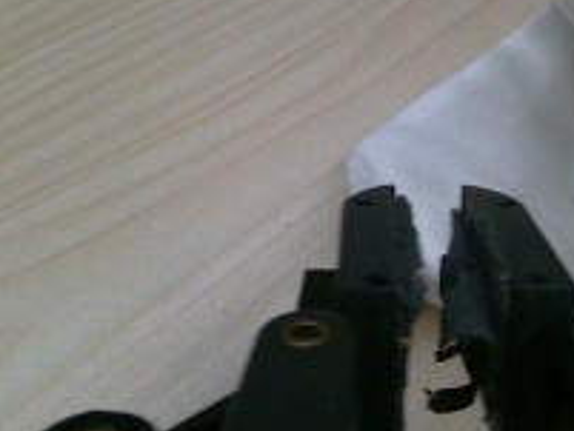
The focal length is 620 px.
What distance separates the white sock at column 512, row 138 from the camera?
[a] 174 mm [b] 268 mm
[a]
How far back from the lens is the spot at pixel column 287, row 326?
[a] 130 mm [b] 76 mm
[b]
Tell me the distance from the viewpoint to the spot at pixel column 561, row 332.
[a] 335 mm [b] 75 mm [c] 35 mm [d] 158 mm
[b]
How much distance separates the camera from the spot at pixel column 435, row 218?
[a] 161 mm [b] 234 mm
[a]
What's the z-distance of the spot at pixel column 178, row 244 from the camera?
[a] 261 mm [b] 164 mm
[b]
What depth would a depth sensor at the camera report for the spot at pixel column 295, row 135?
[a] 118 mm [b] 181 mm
[b]
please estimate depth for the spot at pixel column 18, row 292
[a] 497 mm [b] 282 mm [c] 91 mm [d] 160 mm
[d]
